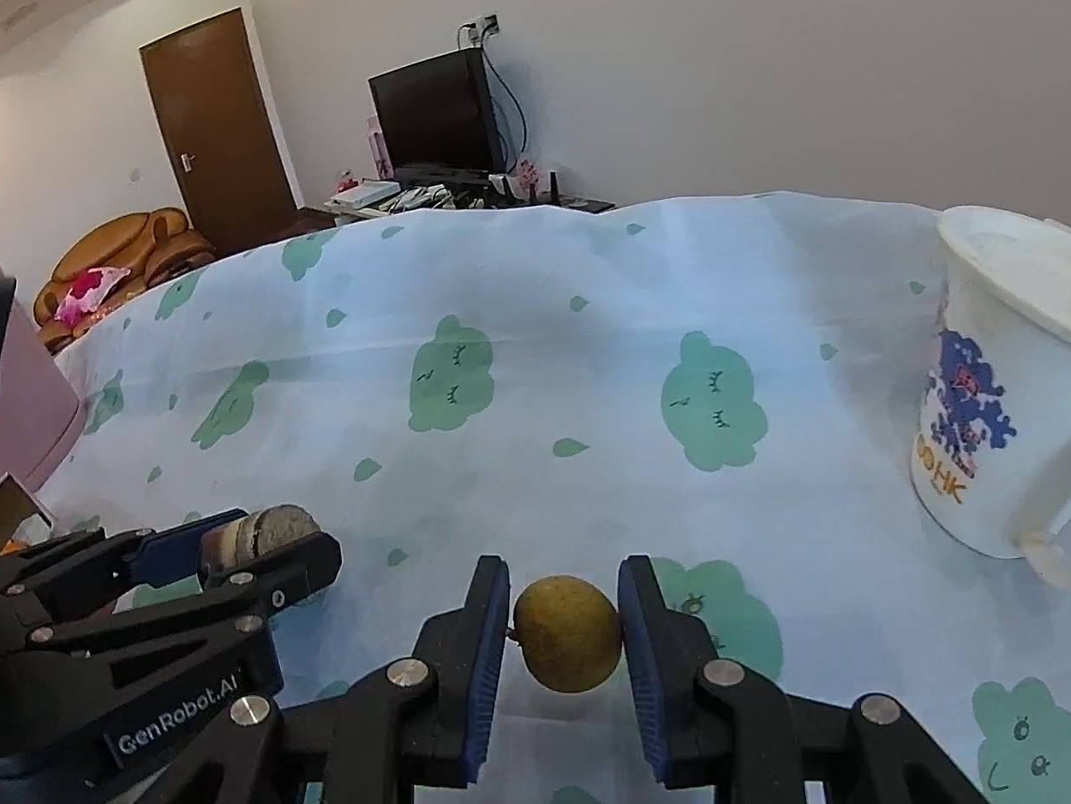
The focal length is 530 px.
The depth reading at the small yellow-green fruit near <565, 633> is 10 centimeters.
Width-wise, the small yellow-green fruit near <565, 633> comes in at 2 centimeters.
